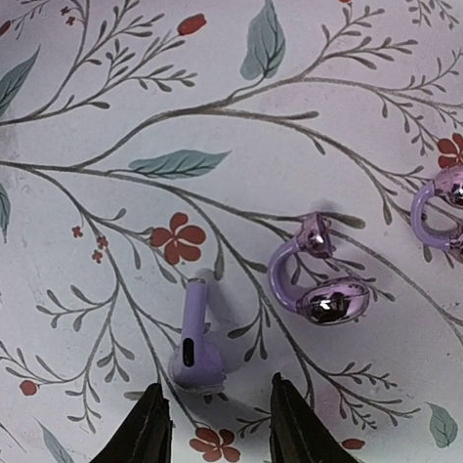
How much lateral travel brings the tool tip in line with the lilac stemmed earbud at <340, 301>?
Answer: right 2.9 centimetres
At what distance from the camera does the lilac stemmed earbud at <340, 301> appear?
Answer: ~7.4 centimetres
